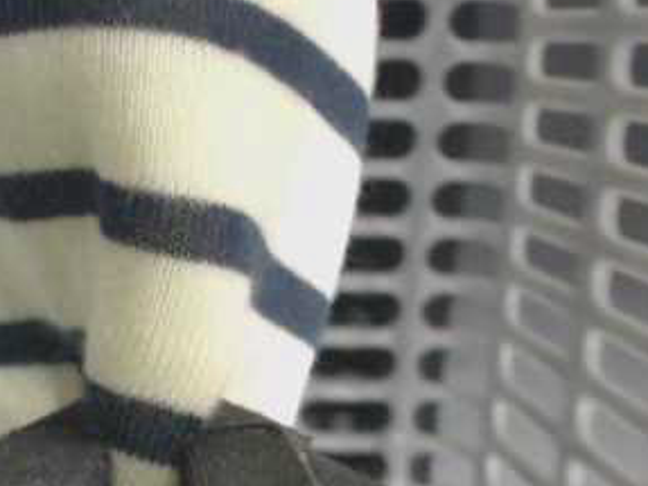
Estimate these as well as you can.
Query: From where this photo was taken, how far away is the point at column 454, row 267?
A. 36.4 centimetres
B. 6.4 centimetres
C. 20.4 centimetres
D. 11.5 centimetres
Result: A. 36.4 centimetres
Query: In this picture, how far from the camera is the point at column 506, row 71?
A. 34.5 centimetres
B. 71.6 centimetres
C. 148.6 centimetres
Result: A. 34.5 centimetres
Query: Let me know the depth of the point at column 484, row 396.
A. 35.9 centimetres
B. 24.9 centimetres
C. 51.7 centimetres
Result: A. 35.9 centimetres
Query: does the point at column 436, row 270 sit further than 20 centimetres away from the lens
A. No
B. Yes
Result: B. Yes
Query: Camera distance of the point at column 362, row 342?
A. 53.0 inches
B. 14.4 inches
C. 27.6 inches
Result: B. 14.4 inches
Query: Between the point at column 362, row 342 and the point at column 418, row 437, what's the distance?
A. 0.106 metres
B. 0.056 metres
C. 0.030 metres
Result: C. 0.030 metres
